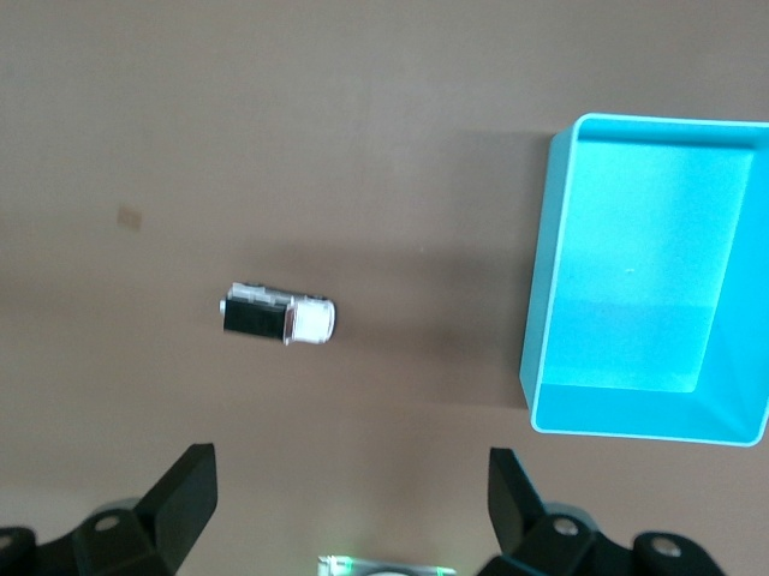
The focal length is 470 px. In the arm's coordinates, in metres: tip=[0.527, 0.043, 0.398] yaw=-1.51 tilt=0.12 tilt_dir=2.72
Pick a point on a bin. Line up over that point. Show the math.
Bin: pixel (542, 301)
Going straight down, the gripper lands at: (393, 264)
Gap right in the image ≈ 0.159 m
Gap up in the image ≈ -0.029 m
Image right, in the arm's axes = (cos(yaw), sin(yaw)) = (cos(-1.51), sin(-1.51)) = (0.061, -0.998)
Image up, in the arm's axes = (-sin(yaw), cos(yaw)) = (0.998, 0.061)
Move = gap right * image right + gap up * image up = 0.159 * (0.061, -0.998) + (-0.029) * (0.998, 0.061) = (-0.019, -0.160) m
Goal = tip + move = (0.527, 0.043) + (-0.019, -0.160) = (0.508, -0.117) m
Length of the move = sqrt((-0.019)^2 + (-0.160)^2) = 0.161 m
Already lined up (within 0.02 m)? 0.161 >= 0.02, so no
